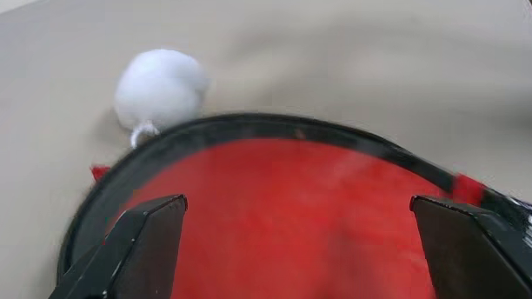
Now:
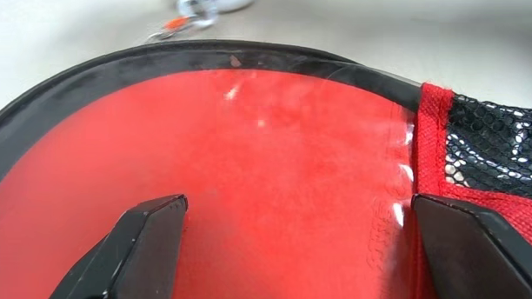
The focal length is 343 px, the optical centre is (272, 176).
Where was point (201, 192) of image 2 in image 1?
[278, 238]
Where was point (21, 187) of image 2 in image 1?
hidden
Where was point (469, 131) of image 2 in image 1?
hidden
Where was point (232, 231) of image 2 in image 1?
[300, 271]
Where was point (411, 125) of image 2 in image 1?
hidden
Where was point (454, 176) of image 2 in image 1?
hidden
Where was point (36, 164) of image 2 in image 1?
hidden
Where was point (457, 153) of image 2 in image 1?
hidden
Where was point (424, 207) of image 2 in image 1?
on the gripper
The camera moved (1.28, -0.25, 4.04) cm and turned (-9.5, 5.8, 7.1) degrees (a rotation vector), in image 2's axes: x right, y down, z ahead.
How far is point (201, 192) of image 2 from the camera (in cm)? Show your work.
In image 1: (278, 238)
Lens distortion: small
With the camera's turn undone = (278, 238) rotated by (9.5, -5.8, -7.1) degrees = (247, 182)
Parallax in x = 247 − 201 = 46 px
Pixels from centre = 247 − 272 = -25 px
Depth = (focal length × move right − pixels from centre × move ahead) ÷ parallax = (343 × 1.28 − (-25) × 4.04) ÷ 46 = (439.04 − (-101)) ÷ 46 = 540.04 ÷ 46 = 11.7 cm
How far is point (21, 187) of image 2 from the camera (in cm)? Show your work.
In image 1: hidden, so can't triangulate
Depth ≈ 11.8 cm
